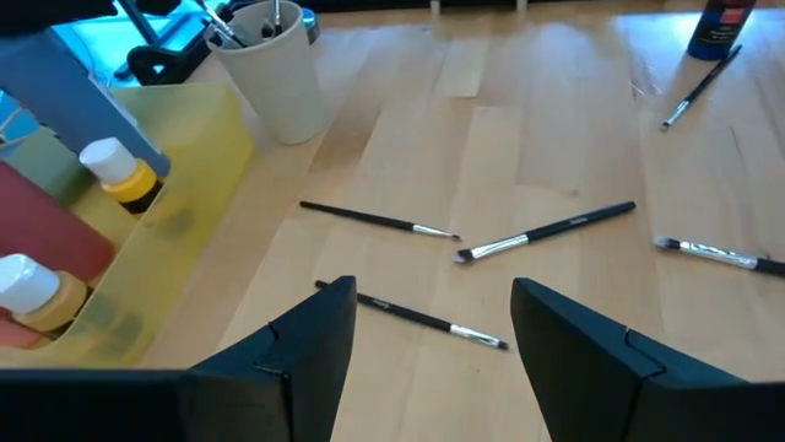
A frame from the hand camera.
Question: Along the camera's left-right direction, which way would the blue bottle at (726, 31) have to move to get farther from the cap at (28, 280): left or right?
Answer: Right

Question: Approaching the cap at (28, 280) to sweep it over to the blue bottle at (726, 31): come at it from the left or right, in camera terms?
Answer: Left

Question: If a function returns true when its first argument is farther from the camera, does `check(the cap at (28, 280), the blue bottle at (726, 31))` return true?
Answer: No

